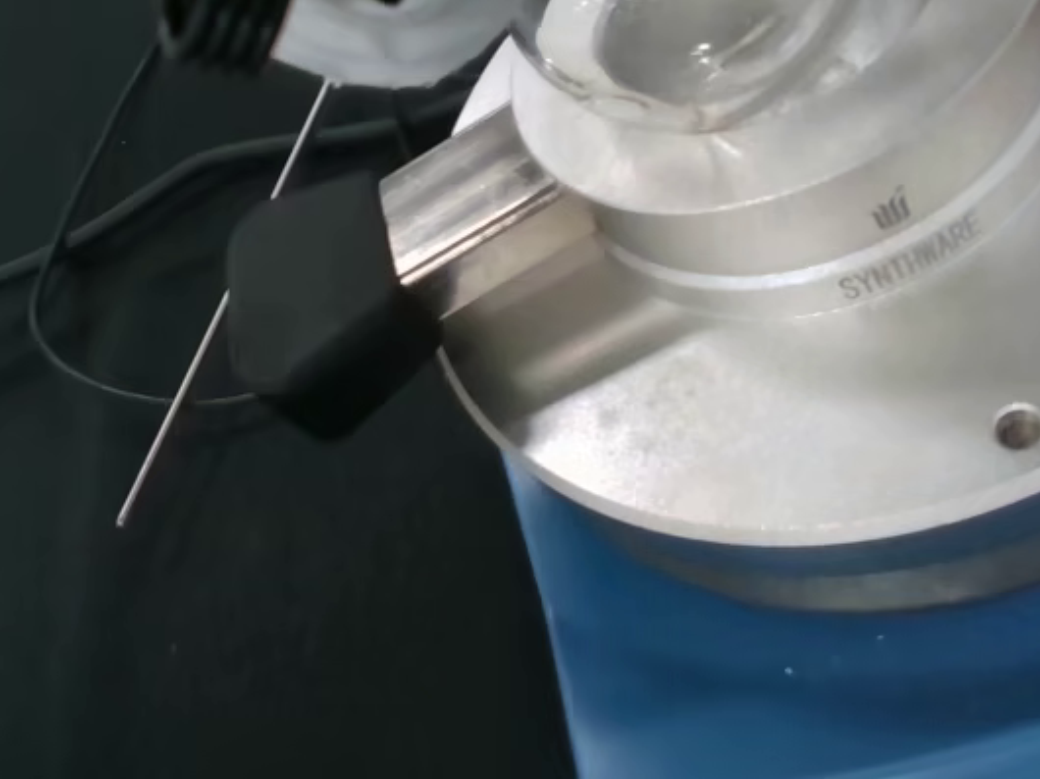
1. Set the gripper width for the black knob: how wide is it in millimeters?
31
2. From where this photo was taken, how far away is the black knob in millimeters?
188
